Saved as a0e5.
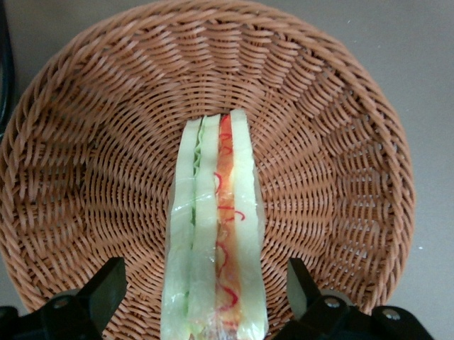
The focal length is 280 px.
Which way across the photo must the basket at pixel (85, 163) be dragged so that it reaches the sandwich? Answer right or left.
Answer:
Right
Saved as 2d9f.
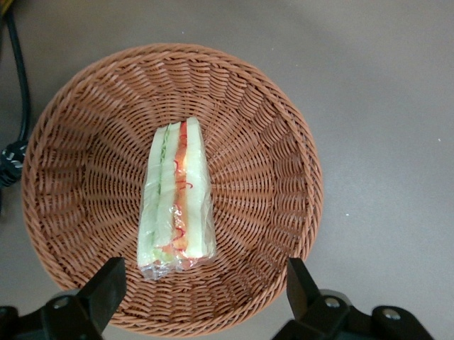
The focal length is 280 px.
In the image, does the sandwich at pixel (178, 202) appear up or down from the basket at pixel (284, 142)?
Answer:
Down
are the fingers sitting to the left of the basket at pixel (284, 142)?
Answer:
Yep
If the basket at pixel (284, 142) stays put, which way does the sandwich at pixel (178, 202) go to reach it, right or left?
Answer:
Right
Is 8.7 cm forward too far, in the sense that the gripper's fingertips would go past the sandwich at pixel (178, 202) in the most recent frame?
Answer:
Yep
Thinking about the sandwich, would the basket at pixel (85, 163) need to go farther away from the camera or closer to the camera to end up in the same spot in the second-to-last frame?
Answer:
Closer
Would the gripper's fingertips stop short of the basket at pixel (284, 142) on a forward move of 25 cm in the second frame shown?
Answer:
Nope
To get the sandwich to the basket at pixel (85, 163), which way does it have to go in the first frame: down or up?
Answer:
Up
